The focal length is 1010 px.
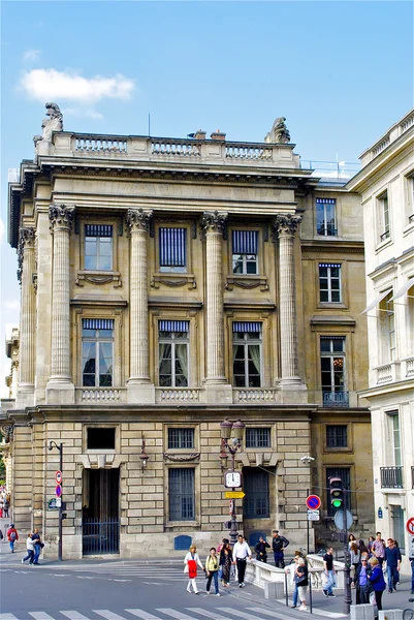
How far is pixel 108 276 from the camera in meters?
51.8

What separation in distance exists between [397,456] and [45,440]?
17.9 m

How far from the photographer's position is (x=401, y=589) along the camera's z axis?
34531 millimetres

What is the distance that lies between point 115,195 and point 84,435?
12.3 meters

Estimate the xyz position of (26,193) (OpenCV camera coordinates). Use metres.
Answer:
(-10.07, -6.47, 56.09)

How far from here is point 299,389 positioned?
52125mm

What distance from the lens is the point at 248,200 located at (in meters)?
53.2

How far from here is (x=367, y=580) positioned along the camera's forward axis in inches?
1154

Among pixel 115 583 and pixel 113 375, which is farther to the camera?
pixel 113 375

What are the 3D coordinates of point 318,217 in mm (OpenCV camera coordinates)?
(6285, -5208, 56750)

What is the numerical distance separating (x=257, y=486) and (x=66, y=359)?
11.8 metres

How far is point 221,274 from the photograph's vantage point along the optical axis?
173 feet

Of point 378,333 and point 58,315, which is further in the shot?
point 58,315

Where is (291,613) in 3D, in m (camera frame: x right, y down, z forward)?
(2.51, 8.99, 29.86)

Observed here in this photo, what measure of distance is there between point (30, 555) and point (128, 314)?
13038 mm

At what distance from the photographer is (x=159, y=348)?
51.9 m

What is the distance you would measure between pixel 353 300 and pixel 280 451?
32.7 feet

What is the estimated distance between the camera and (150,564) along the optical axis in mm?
46688

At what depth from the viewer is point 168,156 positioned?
5269 cm

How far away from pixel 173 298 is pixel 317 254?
29.6 feet
